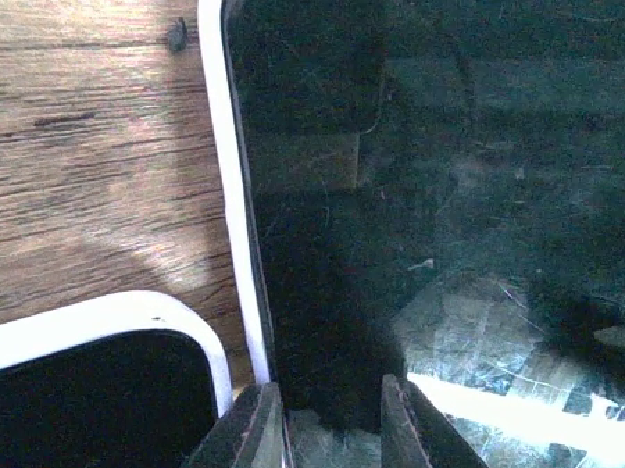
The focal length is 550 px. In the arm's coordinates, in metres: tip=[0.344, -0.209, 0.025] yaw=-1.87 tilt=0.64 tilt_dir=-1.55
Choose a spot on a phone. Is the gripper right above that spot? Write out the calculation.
Phone: at (443, 71)
Going straight down, the gripper lands at: (325, 409)
Offset right in the image ≈ 0.018 m
Offset up in the image ≈ 0.058 m
Image right, in the arm's axes = (cos(yaw), sin(yaw)) = (cos(-1.87), sin(-1.87)) = (-0.295, -0.956)
Image up, in the arm's axes = (-sin(yaw), cos(yaw)) = (0.956, -0.295)
Move = offset right * image right + offset up * image up = 0.018 * (-0.295, -0.956) + 0.058 * (0.956, -0.295) = (0.050, -0.034) m
Target = tip + move = (0.344, -0.209) + (0.050, -0.034) = (0.394, -0.243) m
Length of the move = sqrt(0.050^2 + (-0.034)^2) = 0.060 m
Lined up (within 0.02 m)? 0.060 >= 0.02, so no
